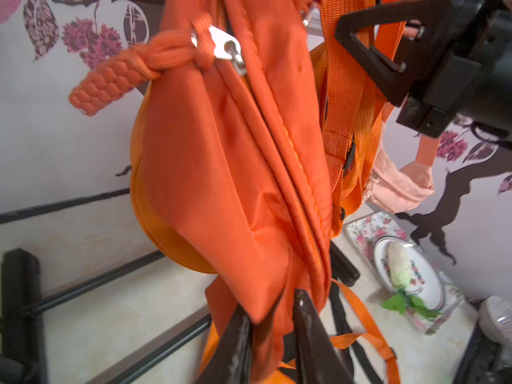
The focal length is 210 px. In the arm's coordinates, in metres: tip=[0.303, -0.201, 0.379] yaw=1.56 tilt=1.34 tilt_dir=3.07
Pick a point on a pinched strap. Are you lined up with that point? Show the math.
Pinched strap: at (132, 68)
Spot straight below the gripper: below the picture
Gap right in the picture ≈ -0.070 m
Gap up in the picture ≈ 0.050 m
Picture right, in the arm's axes = (cos(yaw), sin(yaw)) = (cos(1.56), sin(1.56)) = (0.011, 1.000)
Picture up, in the arm's axes = (-sin(yaw), cos(yaw)) = (-1.000, 0.011)
Move = gap right × picture right + gap up × picture up = -0.070 × (0.011, 1.000) + 0.050 × (-1.000, 0.011) = (-0.051, -0.069) m
New position = tip + move = (0.303, -0.201) + (-0.051, -0.069) = (0.252, -0.270) m
Length of the move = √((-0.051)² + (-0.069)²) = 0.086 m
Lined up (within 0.02 m)? 0.086 ≥ 0.02, so no
